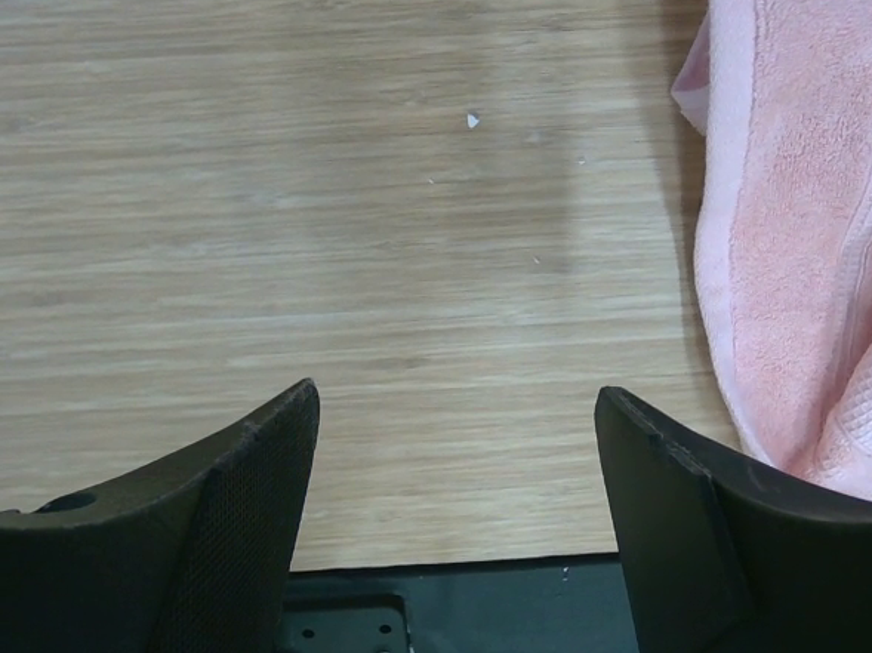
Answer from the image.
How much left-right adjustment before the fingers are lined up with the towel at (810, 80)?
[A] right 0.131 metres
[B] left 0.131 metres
A
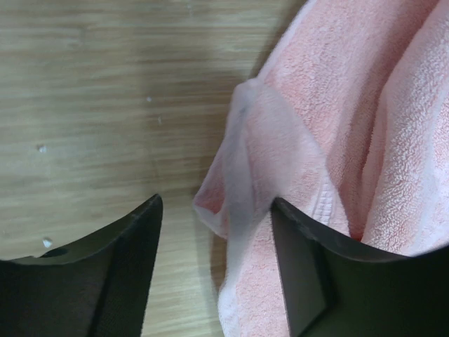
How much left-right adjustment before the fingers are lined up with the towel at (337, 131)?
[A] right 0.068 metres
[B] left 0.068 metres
A
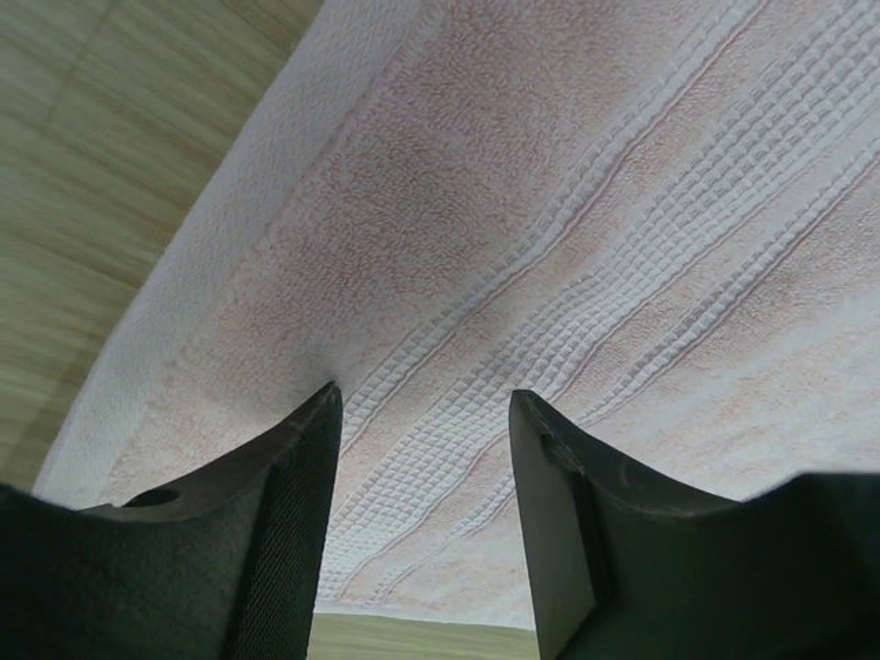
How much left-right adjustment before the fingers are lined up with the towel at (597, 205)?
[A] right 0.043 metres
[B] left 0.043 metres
A
